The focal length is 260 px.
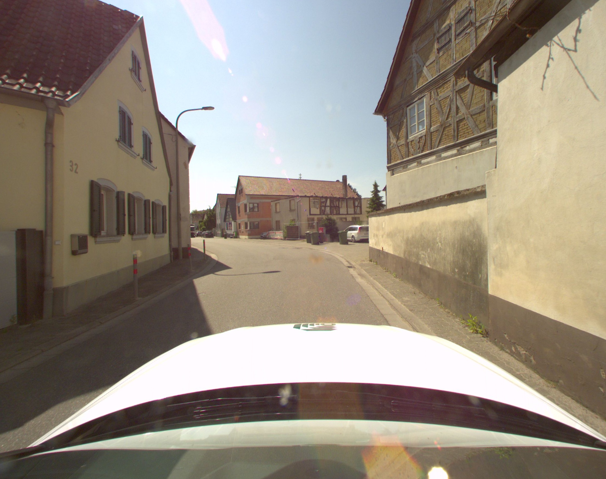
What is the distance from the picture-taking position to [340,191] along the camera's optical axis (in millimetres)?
50076

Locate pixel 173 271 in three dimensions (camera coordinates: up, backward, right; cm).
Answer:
(-112, -968, -469)

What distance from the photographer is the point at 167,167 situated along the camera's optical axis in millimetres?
12111

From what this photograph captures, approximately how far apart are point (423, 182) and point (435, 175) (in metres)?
0.55

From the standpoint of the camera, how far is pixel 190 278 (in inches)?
335

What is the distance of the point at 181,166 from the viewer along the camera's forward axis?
13466 mm

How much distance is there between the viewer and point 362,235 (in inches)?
856

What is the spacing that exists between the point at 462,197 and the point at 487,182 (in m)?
0.90

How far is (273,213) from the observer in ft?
126

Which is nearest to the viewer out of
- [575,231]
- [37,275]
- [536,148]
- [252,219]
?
[575,231]

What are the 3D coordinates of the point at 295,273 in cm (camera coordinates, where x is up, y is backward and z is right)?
(-107, -845, -21)

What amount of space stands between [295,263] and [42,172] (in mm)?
7786

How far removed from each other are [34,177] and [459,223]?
7.32 meters

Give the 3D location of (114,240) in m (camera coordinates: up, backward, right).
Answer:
(-0.01, -7.00, -4.94)

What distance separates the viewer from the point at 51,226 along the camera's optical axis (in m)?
4.89

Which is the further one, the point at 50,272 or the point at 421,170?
the point at 421,170

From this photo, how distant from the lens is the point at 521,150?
2.46 metres

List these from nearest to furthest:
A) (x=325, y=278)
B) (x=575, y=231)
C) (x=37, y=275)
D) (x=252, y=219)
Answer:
(x=575, y=231), (x=37, y=275), (x=325, y=278), (x=252, y=219)

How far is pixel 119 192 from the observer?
728cm

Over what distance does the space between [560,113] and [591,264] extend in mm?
1221

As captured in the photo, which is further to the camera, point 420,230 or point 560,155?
point 420,230

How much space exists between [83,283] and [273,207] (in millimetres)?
33043

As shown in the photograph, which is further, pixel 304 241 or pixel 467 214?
pixel 304 241
